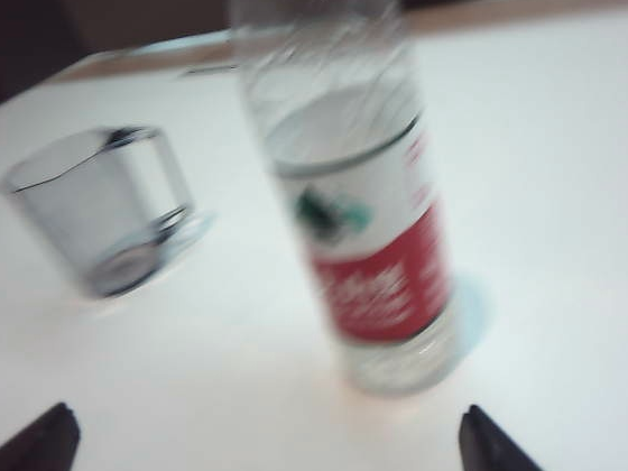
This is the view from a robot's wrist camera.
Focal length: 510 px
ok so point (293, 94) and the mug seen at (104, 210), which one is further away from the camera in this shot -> The mug seen at (104, 210) is the more distant one.
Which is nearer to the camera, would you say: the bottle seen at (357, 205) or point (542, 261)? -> The bottle seen at (357, 205), I think.
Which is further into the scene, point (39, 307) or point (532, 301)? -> Point (39, 307) is the farther one.
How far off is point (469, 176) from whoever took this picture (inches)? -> About 14.4 in from the camera.
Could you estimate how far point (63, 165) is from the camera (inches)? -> 15.2 in.
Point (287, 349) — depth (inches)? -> Maybe 11.4 in.
